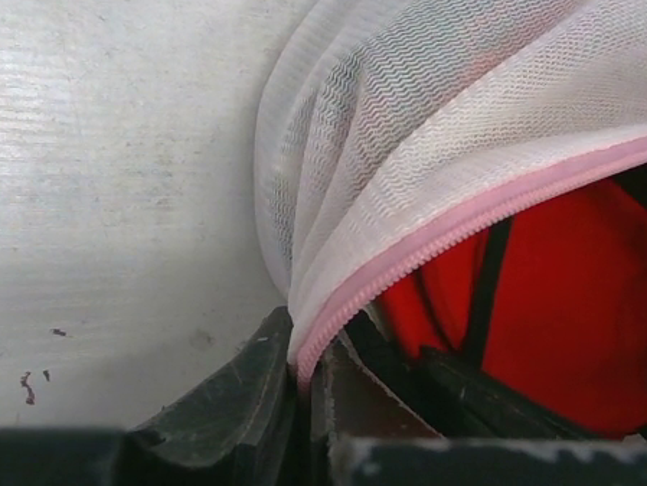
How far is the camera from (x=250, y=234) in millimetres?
194

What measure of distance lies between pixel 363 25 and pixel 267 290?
3.62 inches

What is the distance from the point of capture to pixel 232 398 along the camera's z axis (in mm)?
89

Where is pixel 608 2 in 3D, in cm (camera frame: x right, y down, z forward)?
(6.0, -5.0, 12.9)

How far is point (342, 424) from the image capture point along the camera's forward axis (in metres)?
0.080

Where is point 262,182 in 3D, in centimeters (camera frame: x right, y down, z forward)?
(-1.6, -1.6, 16.6)

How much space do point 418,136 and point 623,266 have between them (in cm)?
10.2

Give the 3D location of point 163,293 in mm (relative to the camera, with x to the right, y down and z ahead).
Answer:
(-46, 15, 181)

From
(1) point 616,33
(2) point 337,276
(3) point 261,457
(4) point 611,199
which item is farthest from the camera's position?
(4) point 611,199

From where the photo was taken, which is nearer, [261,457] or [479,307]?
[261,457]

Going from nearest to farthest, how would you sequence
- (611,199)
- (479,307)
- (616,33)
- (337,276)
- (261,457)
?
(261,457) < (337,276) < (616,33) < (479,307) < (611,199)

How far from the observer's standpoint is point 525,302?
167 mm

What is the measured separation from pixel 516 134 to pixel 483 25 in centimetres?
2.4

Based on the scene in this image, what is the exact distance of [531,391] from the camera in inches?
6.64

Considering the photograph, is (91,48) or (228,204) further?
(228,204)

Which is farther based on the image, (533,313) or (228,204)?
(228,204)

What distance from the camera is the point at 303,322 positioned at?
10.9cm

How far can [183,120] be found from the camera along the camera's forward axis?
0.600ft

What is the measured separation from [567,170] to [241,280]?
0.110 meters

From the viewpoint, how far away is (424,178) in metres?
0.111

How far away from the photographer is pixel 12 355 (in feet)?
0.530

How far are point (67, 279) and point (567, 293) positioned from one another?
0.138 meters

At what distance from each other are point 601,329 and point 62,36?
6.71 inches
